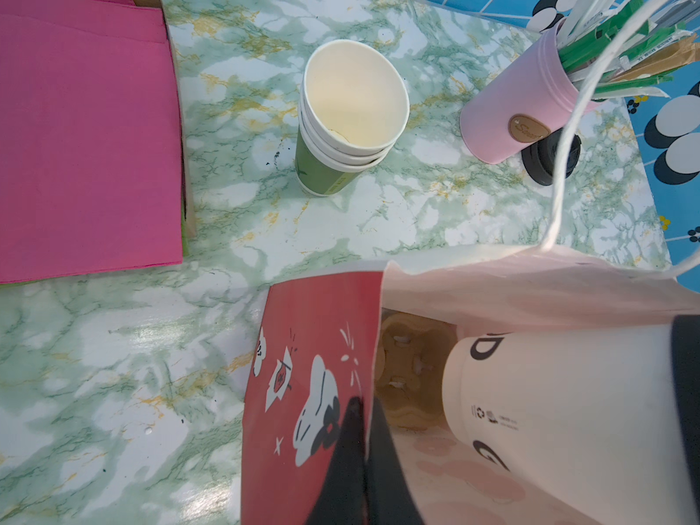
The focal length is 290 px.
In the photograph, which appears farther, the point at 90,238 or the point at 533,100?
the point at 533,100

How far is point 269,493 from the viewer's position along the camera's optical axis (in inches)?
5.37

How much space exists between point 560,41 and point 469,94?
171mm

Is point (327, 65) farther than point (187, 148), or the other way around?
point (187, 148)

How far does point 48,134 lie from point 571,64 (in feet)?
1.615

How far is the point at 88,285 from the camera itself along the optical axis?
0.894ft

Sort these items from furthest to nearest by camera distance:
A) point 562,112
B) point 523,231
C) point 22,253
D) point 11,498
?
1. point 523,231
2. point 562,112
3. point 11,498
4. point 22,253

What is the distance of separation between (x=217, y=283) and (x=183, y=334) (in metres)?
0.054

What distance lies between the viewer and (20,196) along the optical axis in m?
0.218

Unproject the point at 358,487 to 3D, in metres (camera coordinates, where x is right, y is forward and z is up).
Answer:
(0.002, 0.066, -0.045)

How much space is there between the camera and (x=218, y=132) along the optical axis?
0.328 m

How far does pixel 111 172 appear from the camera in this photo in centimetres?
24.3

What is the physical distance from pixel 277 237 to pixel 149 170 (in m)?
0.131

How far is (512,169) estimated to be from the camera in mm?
477

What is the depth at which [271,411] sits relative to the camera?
168 mm

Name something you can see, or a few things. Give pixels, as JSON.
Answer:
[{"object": "pale paper cup", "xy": [560, 409]}]

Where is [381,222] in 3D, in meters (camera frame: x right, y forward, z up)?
(0.043, 0.382, 0.050)

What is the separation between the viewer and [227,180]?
1.065 ft
